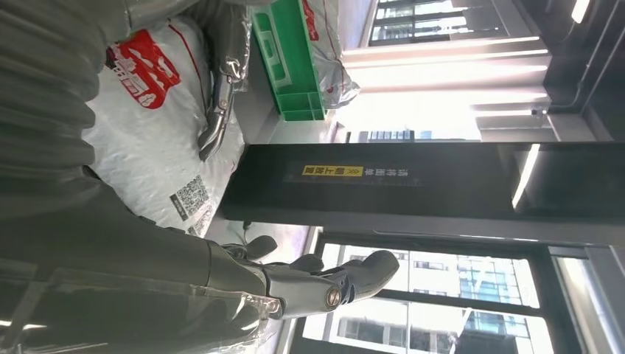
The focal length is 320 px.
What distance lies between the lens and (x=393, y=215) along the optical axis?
425 millimetres

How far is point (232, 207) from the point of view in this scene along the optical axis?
0.49 meters
